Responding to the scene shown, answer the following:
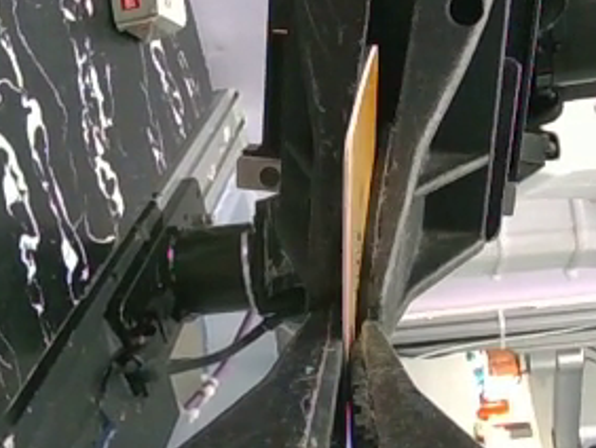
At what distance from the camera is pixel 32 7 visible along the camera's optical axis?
449 millimetres

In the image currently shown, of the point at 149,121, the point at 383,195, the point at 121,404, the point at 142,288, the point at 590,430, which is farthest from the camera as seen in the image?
the point at 590,430

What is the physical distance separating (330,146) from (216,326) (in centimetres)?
52.8

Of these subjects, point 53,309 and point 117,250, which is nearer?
point 53,309

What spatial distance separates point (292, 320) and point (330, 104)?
15.06 inches

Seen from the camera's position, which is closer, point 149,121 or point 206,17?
point 149,121

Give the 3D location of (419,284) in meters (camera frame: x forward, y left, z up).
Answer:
(0.185, -0.027, -0.013)

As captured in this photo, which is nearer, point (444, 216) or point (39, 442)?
point (444, 216)

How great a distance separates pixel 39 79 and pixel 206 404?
295 mm

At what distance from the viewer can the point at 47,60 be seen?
1.504 ft

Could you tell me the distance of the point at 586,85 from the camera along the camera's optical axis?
0.300 meters

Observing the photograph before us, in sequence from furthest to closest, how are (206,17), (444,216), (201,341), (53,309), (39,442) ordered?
(206,17), (201,341), (53,309), (39,442), (444,216)

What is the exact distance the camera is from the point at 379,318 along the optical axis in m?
0.153

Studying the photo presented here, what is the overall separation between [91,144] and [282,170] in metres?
0.302

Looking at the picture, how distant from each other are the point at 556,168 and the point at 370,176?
0.228m

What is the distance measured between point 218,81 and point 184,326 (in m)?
0.308

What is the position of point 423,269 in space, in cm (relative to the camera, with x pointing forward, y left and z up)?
(19.4, -3.0, -1.1)

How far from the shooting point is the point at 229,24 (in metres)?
0.796

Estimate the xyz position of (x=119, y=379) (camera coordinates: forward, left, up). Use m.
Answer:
(0.496, 0.105, -0.092)

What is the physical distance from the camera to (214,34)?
804 millimetres

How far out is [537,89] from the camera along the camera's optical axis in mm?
302

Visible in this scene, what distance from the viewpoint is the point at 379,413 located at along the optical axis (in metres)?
0.097

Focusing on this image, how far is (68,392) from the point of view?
1.437ft
